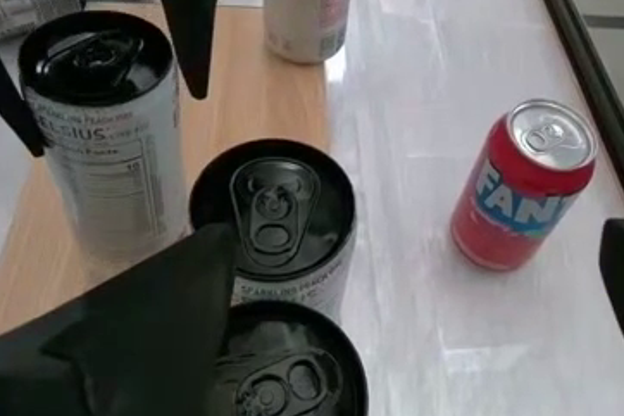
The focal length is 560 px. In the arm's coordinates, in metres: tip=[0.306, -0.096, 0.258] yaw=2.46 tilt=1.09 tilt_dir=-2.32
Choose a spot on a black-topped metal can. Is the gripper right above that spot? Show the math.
Black-topped metal can: pixel (99, 68)
Going straight down, the gripper lands at: (374, 371)
Gap right in the image ≈ -0.104 m
Gap up in the image ≈ 0.105 m
Image right, in the arm's axes = (cos(yaw), sin(yaw)) = (cos(2.46), sin(2.46)) = (-0.777, 0.630)
Image up, in the arm's axes = (-sin(yaw), cos(yaw)) = (-0.630, -0.777)
Move = gap right * image right + gap up * image up = -0.104 * (-0.777, 0.630) + 0.105 * (-0.630, -0.777) = (0.015, -0.147) m
Goal = tip + move = (0.306, -0.096) + (0.015, -0.147) = (0.321, -0.243) m
Distance to move = sqrt(0.015^2 + (-0.147)^2) = 0.148 m
Lined up (within 0.02 m)? 0.148 >= 0.02, so no
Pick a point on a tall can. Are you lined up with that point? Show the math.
Tall can: pixel (535, 161)
Going straight down, the gripper lands at: (374, 371)
Gap right in the image ≈ 0.103 m
Gap up in the image ≈ 0.151 m
Image right, in the arm's axes = (cos(yaw), sin(yaw)) = (cos(2.46), sin(2.46)) = (-0.777, 0.630)
Image up, in the arm's axes = (-sin(yaw), cos(yaw)) = (-0.630, -0.777)
Move = gap right * image right + gap up * image up = 0.103 * (-0.777, 0.630) + 0.151 * (-0.630, -0.777) = (-0.175, -0.052) m
Goal = tip + move = (0.306, -0.096) + (-0.175, -0.052) = (0.131, -0.148) m
Distance to move = sqrt((-0.175)^2 + (-0.052)^2) = 0.183 m
Lined up (within 0.02 m)? 0.183 >= 0.02, so no
